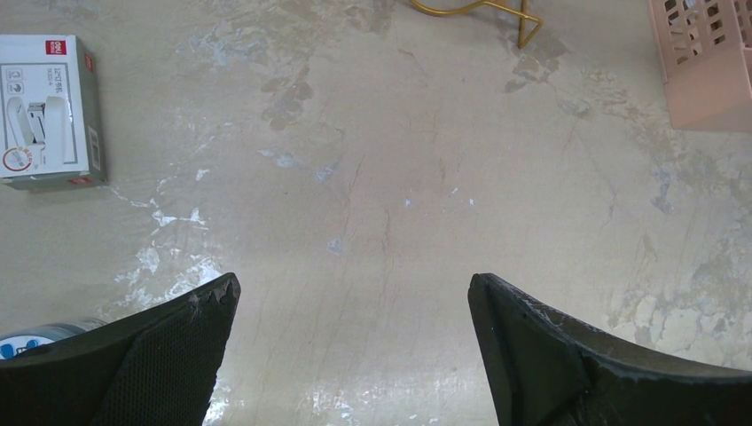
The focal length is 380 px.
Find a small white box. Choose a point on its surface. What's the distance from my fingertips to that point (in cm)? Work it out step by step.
Where the fingertips would meet: pixel (361, 281), depth ≈ 14.8 cm
Small white box: pixel (49, 111), depth ≈ 27.6 cm
Ahead = object depth - fingertip depth = 27.6 - 14.8 = 12.8 cm
Right of the fingertips ≈ -23.5 cm
Down from the fingertips ≈ -10.2 cm
Total distance = √(ahead² + right² + down²) = √(12.8² + (-23.5)² + (-10.2)²) = 28.6 cm
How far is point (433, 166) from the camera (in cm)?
39.5
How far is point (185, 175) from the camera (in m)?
0.33
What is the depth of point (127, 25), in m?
0.33
